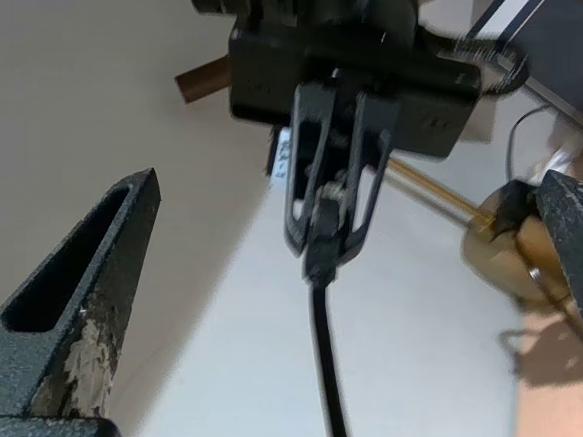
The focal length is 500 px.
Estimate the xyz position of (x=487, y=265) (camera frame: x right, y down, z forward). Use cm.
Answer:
(23.3, 5.5, 58.6)

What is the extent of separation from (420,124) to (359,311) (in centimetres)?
34.9

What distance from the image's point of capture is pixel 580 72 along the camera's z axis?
457 millimetres

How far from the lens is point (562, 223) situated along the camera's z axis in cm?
10.8

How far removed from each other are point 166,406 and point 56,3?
0.462 metres

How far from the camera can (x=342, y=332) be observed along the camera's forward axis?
512 millimetres

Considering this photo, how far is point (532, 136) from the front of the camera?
764 mm

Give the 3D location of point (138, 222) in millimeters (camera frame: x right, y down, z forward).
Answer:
(-33, 1, 109)

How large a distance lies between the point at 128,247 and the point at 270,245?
427 mm

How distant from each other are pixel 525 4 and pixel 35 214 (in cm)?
48.1

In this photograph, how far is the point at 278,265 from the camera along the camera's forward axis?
0.521 m

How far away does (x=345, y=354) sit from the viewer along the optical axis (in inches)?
19.73

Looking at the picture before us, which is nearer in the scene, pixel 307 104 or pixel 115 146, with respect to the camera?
pixel 307 104

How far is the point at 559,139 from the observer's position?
2.353ft

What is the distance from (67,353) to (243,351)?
398 mm

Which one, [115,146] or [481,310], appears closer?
[115,146]

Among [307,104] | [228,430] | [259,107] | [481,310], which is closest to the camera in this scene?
[307,104]

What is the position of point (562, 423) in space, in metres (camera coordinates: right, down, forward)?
(0.272, 0.206, 0.491)

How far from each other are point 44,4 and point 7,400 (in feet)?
2.003

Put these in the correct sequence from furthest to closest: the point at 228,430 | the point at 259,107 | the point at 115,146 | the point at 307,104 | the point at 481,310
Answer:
the point at 481,310, the point at 115,146, the point at 228,430, the point at 259,107, the point at 307,104

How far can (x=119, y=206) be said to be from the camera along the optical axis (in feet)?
0.348

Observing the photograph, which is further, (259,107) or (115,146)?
(115,146)

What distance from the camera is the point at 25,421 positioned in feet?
0.211
